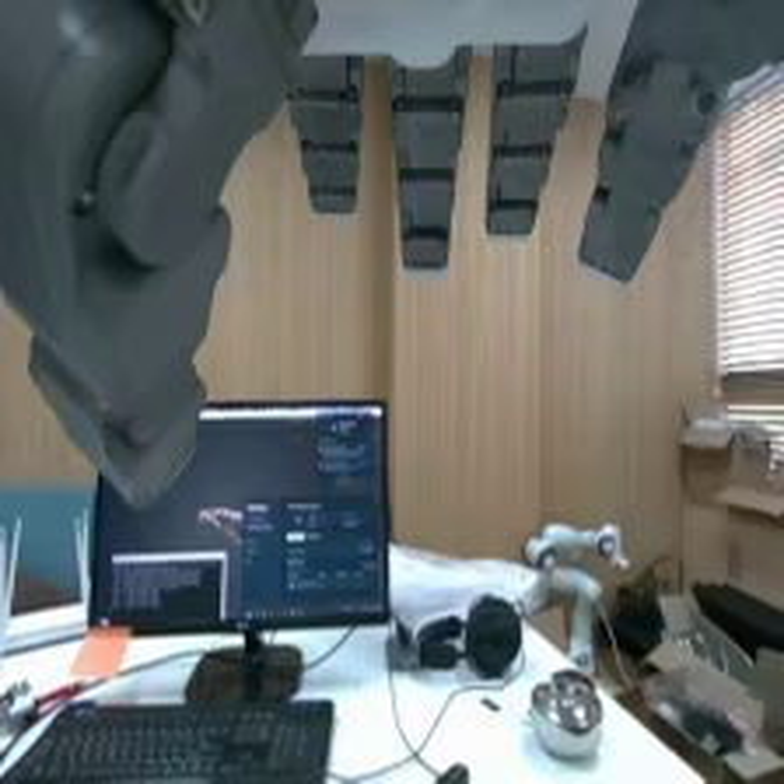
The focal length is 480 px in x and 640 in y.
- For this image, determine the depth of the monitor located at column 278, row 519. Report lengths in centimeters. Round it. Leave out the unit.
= 92
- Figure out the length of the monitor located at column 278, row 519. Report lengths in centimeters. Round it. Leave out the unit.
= 55
